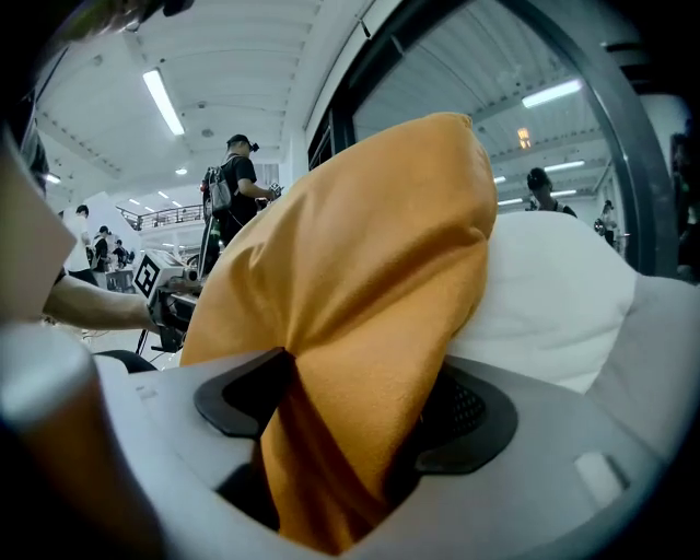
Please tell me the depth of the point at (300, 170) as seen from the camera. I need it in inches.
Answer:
roughly 80.2 inches
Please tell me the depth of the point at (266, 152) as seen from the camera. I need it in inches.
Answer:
roughly 105.3 inches
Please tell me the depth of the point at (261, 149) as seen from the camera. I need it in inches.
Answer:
roughly 102.9 inches
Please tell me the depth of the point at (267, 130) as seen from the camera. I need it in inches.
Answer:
roughly 84.9 inches
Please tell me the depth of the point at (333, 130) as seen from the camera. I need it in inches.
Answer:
roughly 50.8 inches
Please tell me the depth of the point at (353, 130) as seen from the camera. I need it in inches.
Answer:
roughly 53.2 inches
